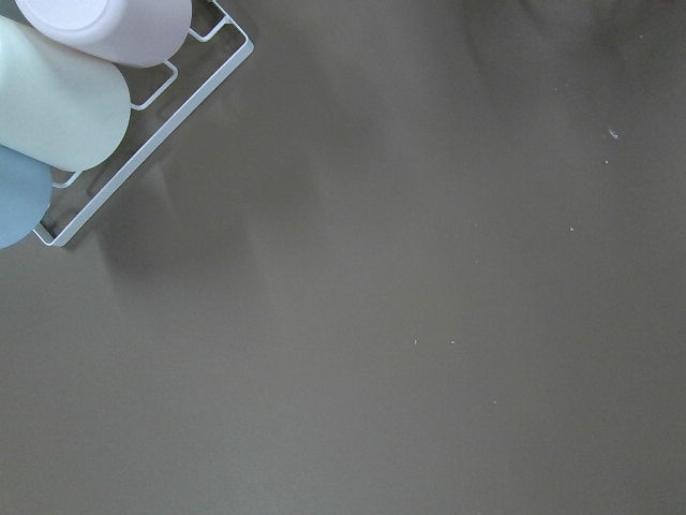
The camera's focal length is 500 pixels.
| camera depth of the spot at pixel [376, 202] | 37.1 centimeters. |
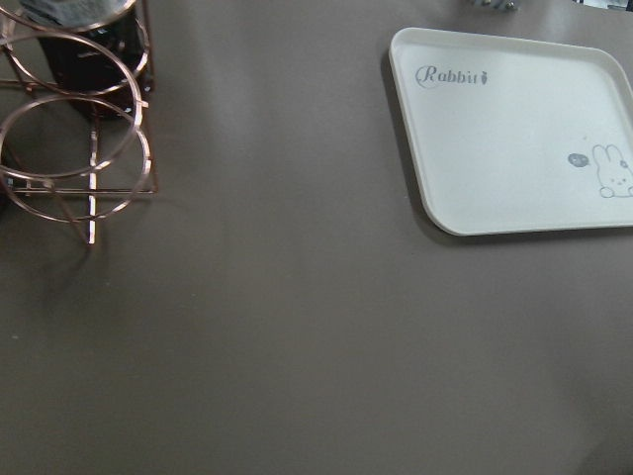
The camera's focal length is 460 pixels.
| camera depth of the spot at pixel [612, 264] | 45.2 centimeters. |
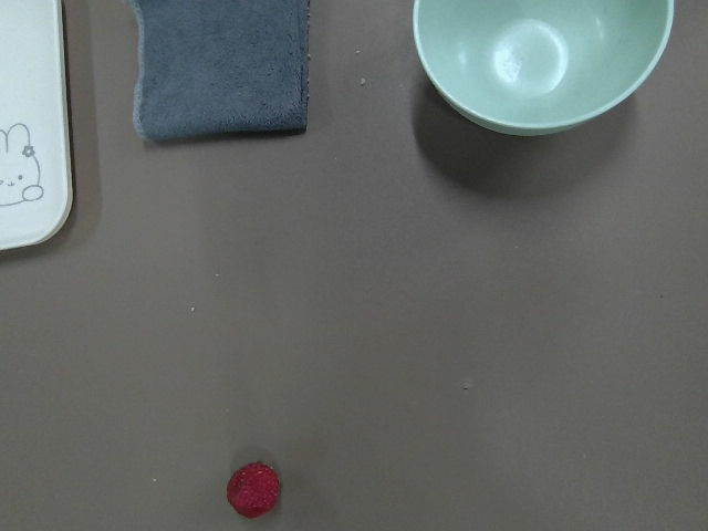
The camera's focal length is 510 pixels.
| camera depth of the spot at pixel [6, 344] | 37.4 centimeters. |
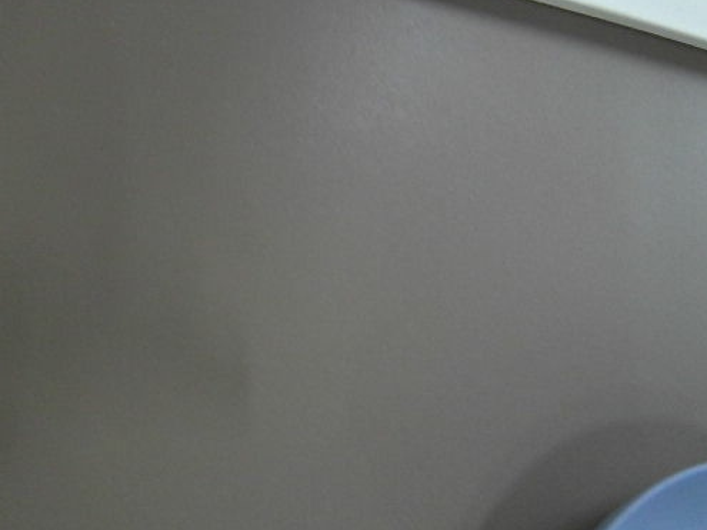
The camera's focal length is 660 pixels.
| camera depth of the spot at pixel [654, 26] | 33.3 centimeters. |
